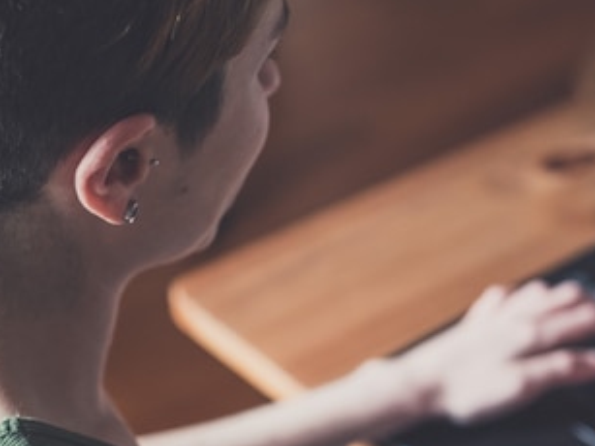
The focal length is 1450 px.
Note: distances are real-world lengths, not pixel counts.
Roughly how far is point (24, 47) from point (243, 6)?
0.14 meters

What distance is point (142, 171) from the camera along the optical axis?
33.5 inches

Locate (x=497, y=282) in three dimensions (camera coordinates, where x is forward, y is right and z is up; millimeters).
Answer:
(1366, 189, -56)

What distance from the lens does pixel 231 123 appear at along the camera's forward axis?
0.90m

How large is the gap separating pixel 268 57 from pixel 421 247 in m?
0.52

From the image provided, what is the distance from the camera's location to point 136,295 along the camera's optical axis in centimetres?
251

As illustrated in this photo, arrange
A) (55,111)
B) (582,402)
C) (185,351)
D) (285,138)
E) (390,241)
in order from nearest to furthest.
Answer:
1. (55,111)
2. (582,402)
3. (390,241)
4. (185,351)
5. (285,138)

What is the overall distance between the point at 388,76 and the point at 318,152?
1.05 ft

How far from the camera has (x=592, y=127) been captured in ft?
5.11

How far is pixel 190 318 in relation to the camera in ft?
4.45

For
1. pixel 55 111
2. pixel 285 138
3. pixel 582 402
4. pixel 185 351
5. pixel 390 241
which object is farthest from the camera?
pixel 285 138

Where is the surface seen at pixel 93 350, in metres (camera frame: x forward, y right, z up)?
(0.97, -0.14, -0.08)

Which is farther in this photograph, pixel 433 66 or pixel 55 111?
pixel 433 66

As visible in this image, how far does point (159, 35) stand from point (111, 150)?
72mm

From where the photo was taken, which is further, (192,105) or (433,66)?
(433,66)

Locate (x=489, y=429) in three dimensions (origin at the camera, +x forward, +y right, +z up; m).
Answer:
(1.18, 0.16, -0.17)

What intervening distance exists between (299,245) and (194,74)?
608 mm

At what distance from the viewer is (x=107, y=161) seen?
2.67 feet

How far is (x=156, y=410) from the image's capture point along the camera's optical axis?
7.50 feet

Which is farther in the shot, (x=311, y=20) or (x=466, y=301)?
(x=311, y=20)

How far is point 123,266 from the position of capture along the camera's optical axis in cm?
94

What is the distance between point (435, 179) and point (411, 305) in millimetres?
199

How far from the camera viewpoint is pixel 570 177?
1474 mm
